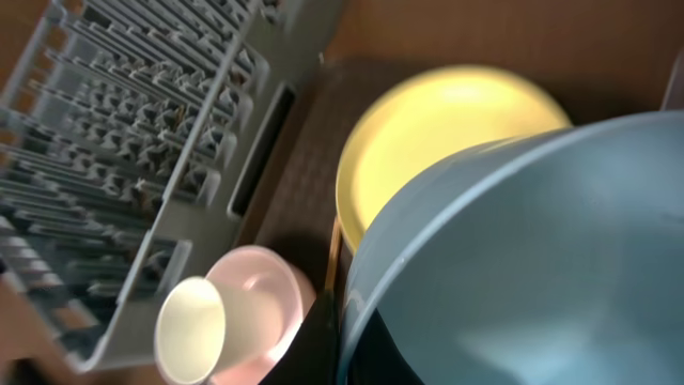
I'd like the distance from the camera to pixel (295, 204). (Unit: inches)
13.8 inches
How far does the camera sit from pixel (533, 71), in inches?
11.1 inches
Which sits further from the lens, pixel (255, 30) or pixel (321, 30)?
pixel (321, 30)
Depth order question: does pixel (564, 290) come after pixel (226, 119) going away from the camera? Yes or no?
no
Checking: how far is pixel (295, 204) from pixel (564, 290), in inches?
10.1 inches
camera to pixel (107, 343) distance pls
(Unit: inches)
11.4 inches
